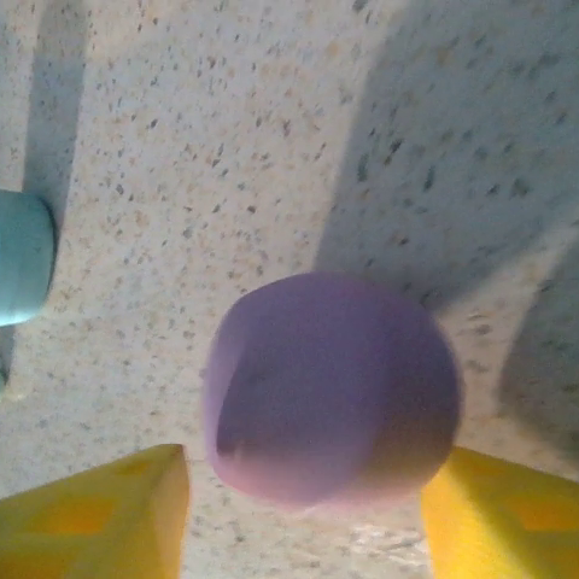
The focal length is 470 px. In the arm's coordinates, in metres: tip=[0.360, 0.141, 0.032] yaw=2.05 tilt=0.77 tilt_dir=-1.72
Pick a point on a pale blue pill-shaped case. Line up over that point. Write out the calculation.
Pale blue pill-shaped case: pixel (6, 256)
Going straight down, the gripper lands at: (304, 469)
Gap right in the image ~ -0.145 m
Gap up in the image ~ 0.047 m
Image right, in the arm's axes = (cos(yaw), sin(yaw)) = (cos(2.05), sin(2.05)) = (-0.461, 0.887)
Image up, in the arm's axes = (-sin(yaw), cos(yaw)) = (-0.887, -0.461)
Move = gap right * image right + gap up * image up = -0.145 * (-0.461, 0.887) + 0.047 * (-0.887, -0.461) = (0.025, -0.150) m
Target = tip + move = (0.360, 0.141) + (0.025, -0.150) = (0.385, -0.009) m
Distance to move = sqrt(0.025**2 + (-0.150)**2) = 0.152 m
Already lined up (within 0.02 m)? 0.152 >= 0.02, so no
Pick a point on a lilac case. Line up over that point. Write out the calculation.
Lilac case: pixel (326, 385)
Going straight down, the gripper lands at: (304, 469)
Gap right in the image ~ 0.013 m
Gap up in the image ~ 0.020 m
Image right, in the arm's axes = (cos(yaw), sin(yaw)) = (cos(2.05), sin(2.05)) = (-0.461, 0.887)
Image up, in the arm's axes = (-sin(yaw), cos(yaw)) = (-0.887, -0.461)
Move = gap right * image right + gap up * image up = 0.013 * (-0.461, 0.887) + 0.020 * (-0.887, -0.461) = (-0.024, 0.002) m
Target = tip + move = (0.360, 0.141) + (-0.024, 0.002) = (0.336, 0.143) m
Distance to move = sqrt((-0.024)**2 + 0.002**2) = 0.024 m
Already lined up (within 0.02 m)? 0.024 >= 0.02, so no
